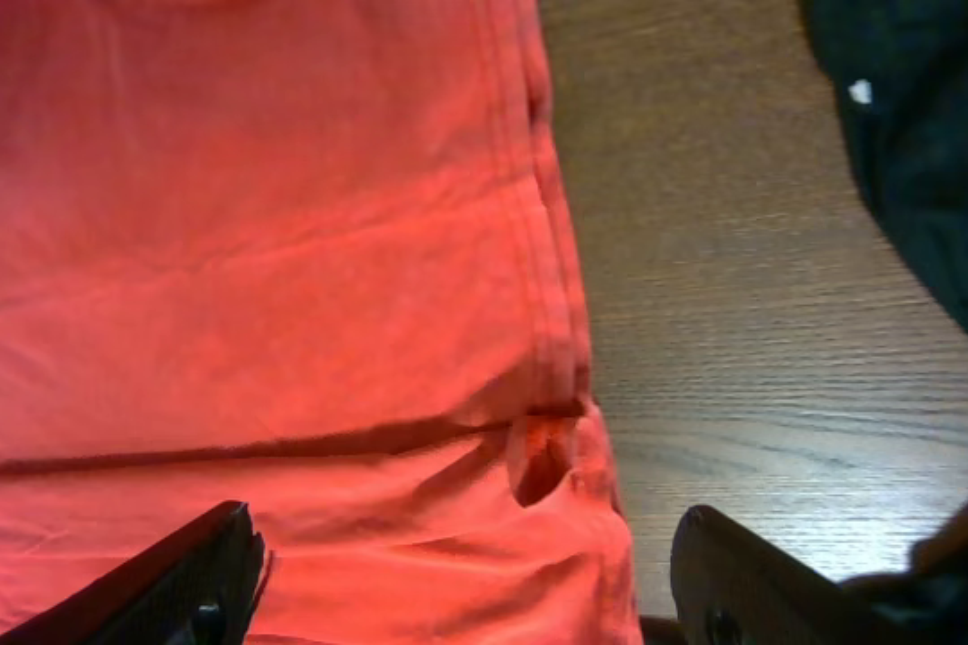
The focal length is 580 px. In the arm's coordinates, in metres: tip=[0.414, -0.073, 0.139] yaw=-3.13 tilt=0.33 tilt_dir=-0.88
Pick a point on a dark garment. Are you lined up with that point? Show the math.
Dark garment: at (929, 61)
Spot straight below the gripper: (542, 345)
Offset right in the picture: about 0.121 m
Offset up in the picture: about 0.101 m
Picture right, in the arm's axes = (cos(yaw), sin(yaw)) = (cos(-3.13), sin(-3.13)) = (-1.000, -0.012)
Picture up, in the arm's axes = (-sin(yaw), cos(yaw)) = (0.012, -1.000)
Move = offset right * picture right + offset up * picture up = 0.121 * (-1.000, -0.012) + 0.101 * (0.012, -1.000) = (-0.120, -0.102) m
Target = tip + move = (0.414, -0.073) + (-0.120, -0.102) = (0.294, -0.175) m
Length of the move = sqrt((-0.120)^2 + (-0.102)^2) = 0.157 m
Lined up (within 0.02 m)? 0.157 >= 0.02, so no
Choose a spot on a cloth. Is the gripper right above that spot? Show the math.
Cloth: at (241, 305)
Spot straight below the gripper: (542, 345)
Offset right in the picture: about -0.138 m
Offset up in the picture: about 0.011 m
Picture right, in the arm's axes = (cos(yaw), sin(yaw)) = (cos(-3.13), sin(-3.13)) = (-1.000, -0.012)
Picture up, in the arm's axes = (-sin(yaw), cos(yaw)) = (0.012, -1.000)
Move = offset right * picture right + offset up * picture up = -0.138 * (-1.000, -0.012) + 0.011 * (0.012, -1.000) = (0.138, -0.009) m
Target = tip + move = (0.414, -0.073) + (0.138, -0.009) = (0.552, -0.082) m
Length of the move = sqrt(0.138^2 + (-0.009)^2) = 0.138 m
Lined up (within 0.02 m)? 0.138 >= 0.02, so no
